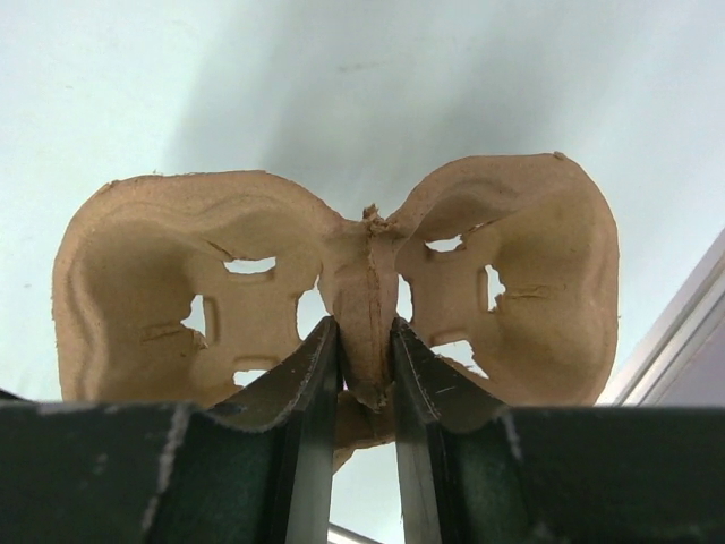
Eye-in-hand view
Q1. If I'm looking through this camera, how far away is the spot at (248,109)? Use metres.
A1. 0.261 m

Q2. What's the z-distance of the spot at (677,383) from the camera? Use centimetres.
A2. 33.0 cm

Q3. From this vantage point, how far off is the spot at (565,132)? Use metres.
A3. 0.265 m

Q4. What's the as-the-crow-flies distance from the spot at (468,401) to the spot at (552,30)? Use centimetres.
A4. 25.1 cm

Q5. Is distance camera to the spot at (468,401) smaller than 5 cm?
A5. no

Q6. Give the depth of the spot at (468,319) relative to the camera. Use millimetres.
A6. 180 mm

